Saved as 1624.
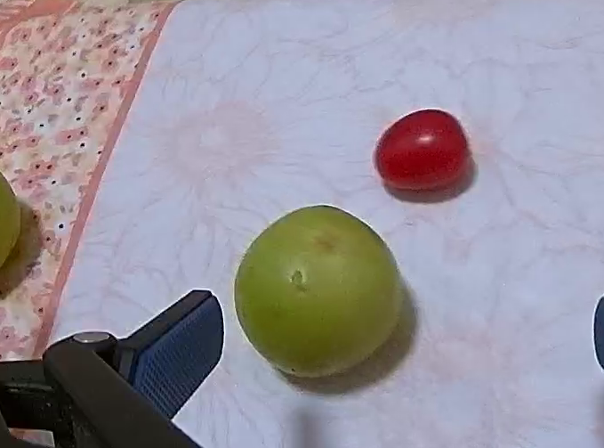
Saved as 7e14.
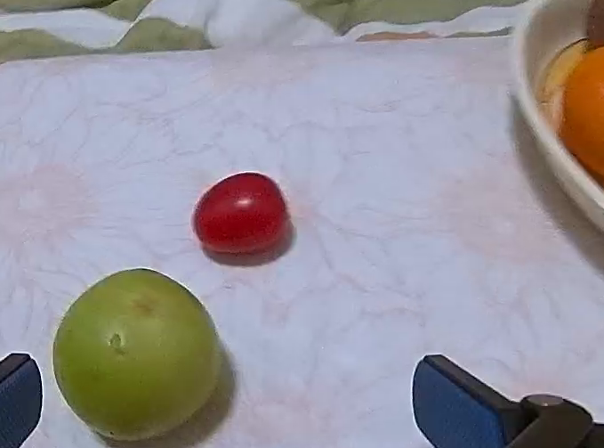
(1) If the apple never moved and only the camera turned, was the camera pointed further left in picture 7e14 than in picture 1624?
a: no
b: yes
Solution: a
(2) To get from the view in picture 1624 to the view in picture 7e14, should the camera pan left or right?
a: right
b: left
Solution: a
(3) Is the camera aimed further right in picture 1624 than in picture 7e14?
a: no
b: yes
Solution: a
